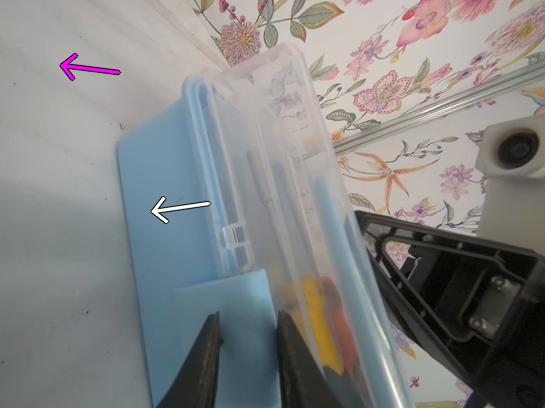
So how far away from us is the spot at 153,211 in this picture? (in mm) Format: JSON {"result_mm": 128}
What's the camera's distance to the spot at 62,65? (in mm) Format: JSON {"result_mm": 121}
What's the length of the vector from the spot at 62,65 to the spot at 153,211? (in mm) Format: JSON {"result_mm": 97}
